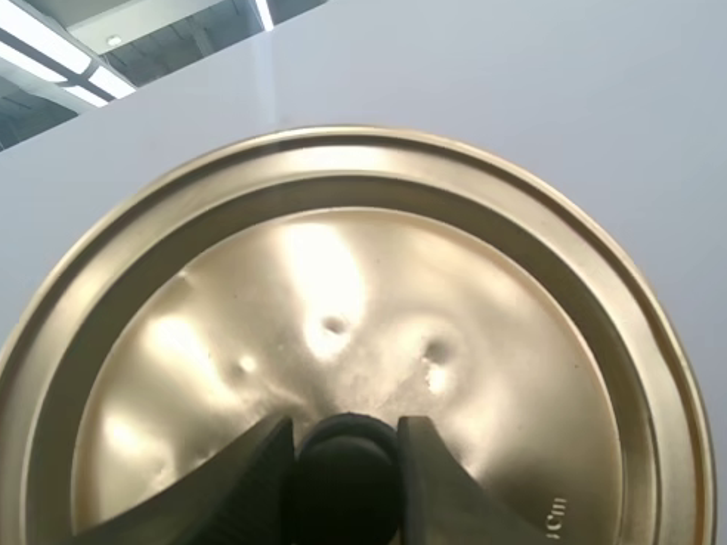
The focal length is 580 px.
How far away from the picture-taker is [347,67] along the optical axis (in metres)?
0.372

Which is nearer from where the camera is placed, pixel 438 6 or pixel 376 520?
pixel 376 520

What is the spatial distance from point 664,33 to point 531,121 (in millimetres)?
110

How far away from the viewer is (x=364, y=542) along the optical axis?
0.110 meters

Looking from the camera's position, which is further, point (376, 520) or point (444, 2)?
point (444, 2)

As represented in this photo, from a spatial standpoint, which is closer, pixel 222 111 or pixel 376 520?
pixel 376 520

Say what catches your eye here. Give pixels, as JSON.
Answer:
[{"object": "gold lid", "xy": [516, 344]}]

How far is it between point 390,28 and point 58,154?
218 millimetres

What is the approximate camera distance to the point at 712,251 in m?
0.381

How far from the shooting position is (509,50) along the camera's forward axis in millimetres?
375

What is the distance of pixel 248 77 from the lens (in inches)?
14.53

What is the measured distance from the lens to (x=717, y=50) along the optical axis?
14.71 inches

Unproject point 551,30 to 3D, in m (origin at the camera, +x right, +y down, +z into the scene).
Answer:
(0.124, -0.160, 0.375)

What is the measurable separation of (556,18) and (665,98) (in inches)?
3.56

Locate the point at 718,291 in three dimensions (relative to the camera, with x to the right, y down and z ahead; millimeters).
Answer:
(251, 13, 385)

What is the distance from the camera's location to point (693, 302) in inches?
15.16

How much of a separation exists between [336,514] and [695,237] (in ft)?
1.188

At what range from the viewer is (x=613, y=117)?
373 millimetres
